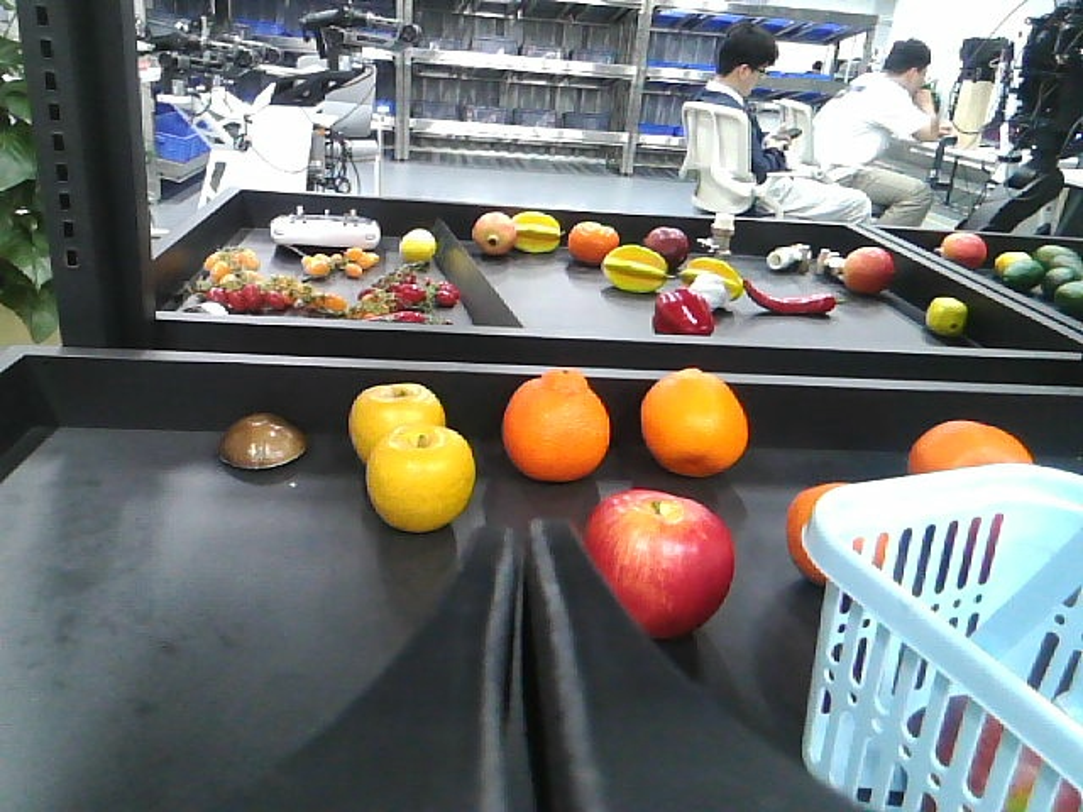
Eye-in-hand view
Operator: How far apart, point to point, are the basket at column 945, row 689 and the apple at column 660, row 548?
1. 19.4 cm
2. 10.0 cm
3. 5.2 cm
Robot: 1
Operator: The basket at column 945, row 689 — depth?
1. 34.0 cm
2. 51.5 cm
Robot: 1
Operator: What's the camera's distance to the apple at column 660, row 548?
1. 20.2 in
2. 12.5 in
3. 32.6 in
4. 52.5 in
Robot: 1
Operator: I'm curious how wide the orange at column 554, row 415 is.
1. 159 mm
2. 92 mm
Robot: 2
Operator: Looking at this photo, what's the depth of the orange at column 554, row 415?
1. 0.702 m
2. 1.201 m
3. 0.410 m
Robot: 1
